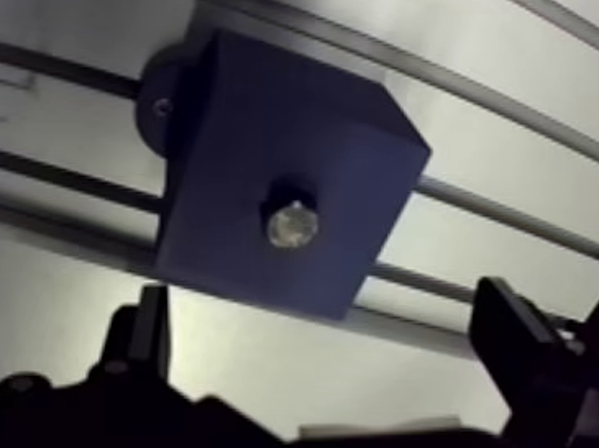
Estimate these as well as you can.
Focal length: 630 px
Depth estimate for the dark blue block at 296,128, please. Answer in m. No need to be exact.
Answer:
roughly 0.19 m
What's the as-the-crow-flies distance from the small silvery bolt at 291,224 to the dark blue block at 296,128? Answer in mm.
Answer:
roughly 30 mm
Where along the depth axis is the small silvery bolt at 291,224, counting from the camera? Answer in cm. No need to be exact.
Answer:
roughly 20 cm
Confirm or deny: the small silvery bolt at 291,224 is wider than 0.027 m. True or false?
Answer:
false
